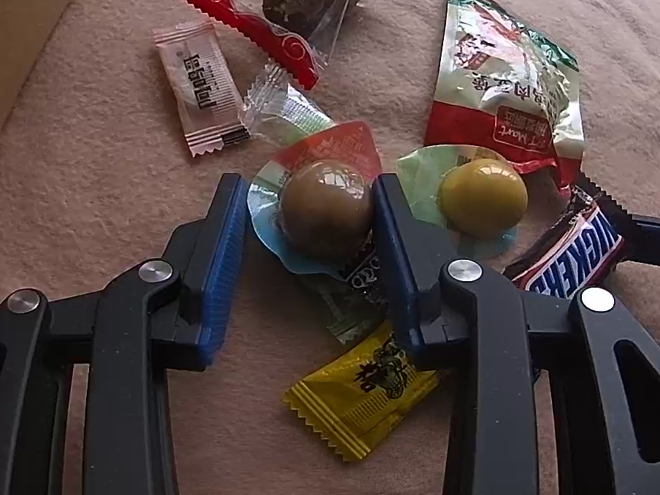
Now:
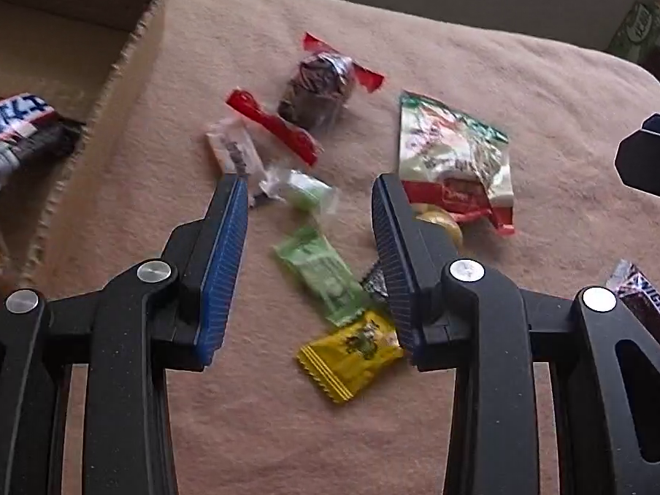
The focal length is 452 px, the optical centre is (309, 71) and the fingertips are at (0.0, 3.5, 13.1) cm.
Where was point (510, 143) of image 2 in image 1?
[577, 66]
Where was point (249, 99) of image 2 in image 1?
out of view
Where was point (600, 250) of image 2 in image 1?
out of view
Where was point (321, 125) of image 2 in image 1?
[325, 30]
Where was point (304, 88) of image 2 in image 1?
out of view
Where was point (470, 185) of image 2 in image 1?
[531, 122]
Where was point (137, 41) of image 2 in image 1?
out of view
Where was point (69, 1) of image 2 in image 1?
out of view
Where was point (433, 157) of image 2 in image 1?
[485, 75]
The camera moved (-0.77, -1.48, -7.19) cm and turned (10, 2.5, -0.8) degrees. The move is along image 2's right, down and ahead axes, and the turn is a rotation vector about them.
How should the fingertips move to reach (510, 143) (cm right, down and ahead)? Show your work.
Match in image 1: (577, 66)
Lens distortion: too large to triangulate
Depth by eye ≈ 28.1 cm
Right of the camera ≈ 13.6 cm
Down from the camera ≈ 4.8 cm
Offset = (right, down, depth) − fingertips = (13.6, 4.8, 28.1) − (0.0, 3.5, 13.1) = (13.6, 1.3, 15.0) cm
Would the fingertips close on that exact spot? no
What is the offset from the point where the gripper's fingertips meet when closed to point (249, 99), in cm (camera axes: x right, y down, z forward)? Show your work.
Match in image 1: out of view, so can't triangulate
Depth by eye ≈ 22.8 cm
Right of the camera = (x − centre x) × depth / focal length = (249 − 309) × 22.8 / 452 = -3.0 cm
Down from the camera = (y − centre y) × depth / focal length = (99 − 71) × 22.8 / 452 = 1.4 cm
Offset = (right, down, depth) − fingertips = (-3.0, 1.4, 22.8) − (0.0, 3.5, 13.1) = (-3.0, -2.1, 9.7) cm
Would the fingertips close on that exact spot? no
